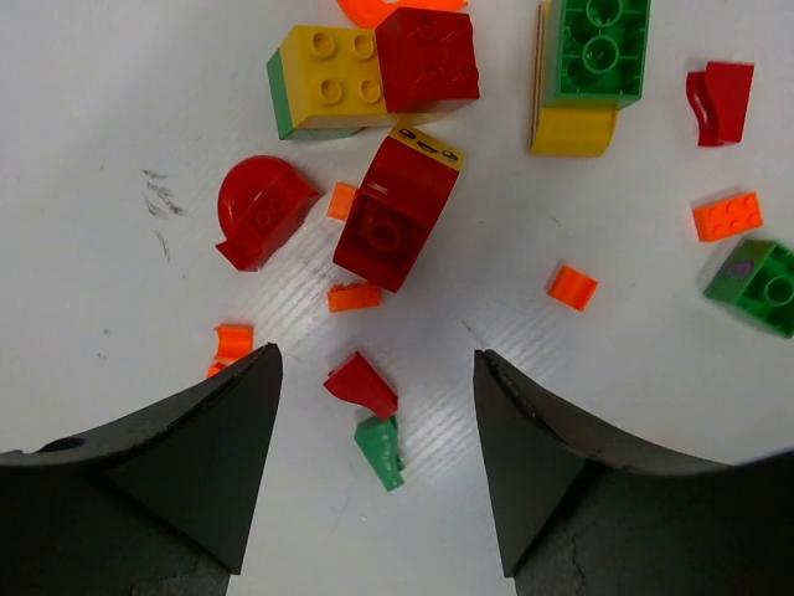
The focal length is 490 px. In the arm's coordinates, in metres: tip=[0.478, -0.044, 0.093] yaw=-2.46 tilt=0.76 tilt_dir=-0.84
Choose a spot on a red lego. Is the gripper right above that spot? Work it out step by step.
Red lego: at (266, 199)
Spot straight below the gripper: (392, 316)
Gap right in the picture ≈ -0.054 m
Gap up in the picture ≈ 0.053 m
Picture right, in the arm's axes = (cos(yaw), sin(yaw)) = (cos(-2.46), sin(-2.46)) = (-0.777, -0.630)
Picture up, in the arm's axes = (-sin(yaw), cos(yaw)) = (0.630, -0.777)
Move = gap right * picture right + gap up * picture up = -0.054 * (-0.777, -0.630) + 0.053 * (0.630, -0.777) = (0.075, -0.007) m
Target = tip + move = (0.478, -0.044) + (0.075, -0.007) = (0.553, -0.051) m
Length of the move = sqrt(0.075^2 + (-0.007)^2) = 0.075 m
Lined up (within 0.02 m)? 0.075 >= 0.02, so no
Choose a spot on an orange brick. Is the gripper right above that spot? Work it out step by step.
Orange brick: at (726, 217)
Spot straight below the gripper: (392, 316)
Gap right in the picture ≈ 0.149 m
Gap up in the picture ≈ 0.048 m
Picture right, in the arm's axes = (cos(yaw), sin(yaw)) = (cos(-2.46), sin(-2.46)) = (-0.777, -0.630)
Picture up, in the arm's axes = (-sin(yaw), cos(yaw)) = (0.630, -0.777)
Move = gap right * picture right + gap up * picture up = 0.149 * (-0.777, -0.630) + 0.048 * (0.630, -0.777) = (-0.086, -0.131) m
Target = tip + move = (0.478, -0.044) + (-0.086, -0.131) = (0.392, -0.175) m
Length of the move = sqrt((-0.086)^2 + (-0.131)^2) = 0.157 m
Lined up (within 0.02 m)? 0.157 >= 0.02, so no
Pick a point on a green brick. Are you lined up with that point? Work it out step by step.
Green brick: at (597, 40)
Spot straight below the gripper: (392, 316)
Gap right in the picture ≈ 0.076 m
Gap up in the picture ≈ 0.110 m
Picture right, in the arm's axes = (cos(yaw), sin(yaw)) = (cos(-2.46), sin(-2.46)) = (-0.777, -0.630)
Picture up, in the arm's axes = (-sin(yaw), cos(yaw)) = (0.630, -0.777)
Move = gap right * picture right + gap up * picture up = 0.076 * (-0.777, -0.630) + 0.110 * (0.630, -0.777) = (0.010, -0.133) m
Target = tip + move = (0.478, -0.044) + (0.010, -0.133) = (0.488, -0.177) m
Length of the move = sqrt(0.010^2 + (-0.133)^2) = 0.133 m
Lined up (within 0.02 m)? 0.133 >= 0.02, so no
